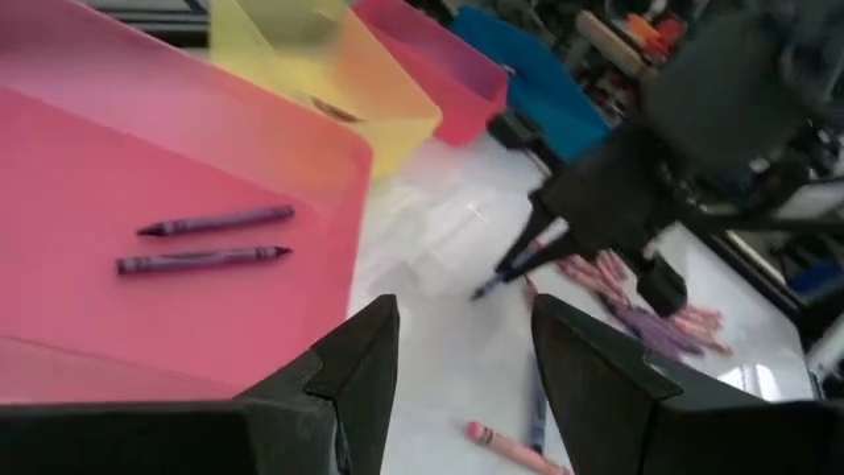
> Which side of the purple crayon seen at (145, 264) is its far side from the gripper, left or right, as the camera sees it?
left
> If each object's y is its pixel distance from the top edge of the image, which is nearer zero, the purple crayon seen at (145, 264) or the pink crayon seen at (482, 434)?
the purple crayon
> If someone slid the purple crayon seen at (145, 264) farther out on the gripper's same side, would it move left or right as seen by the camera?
left
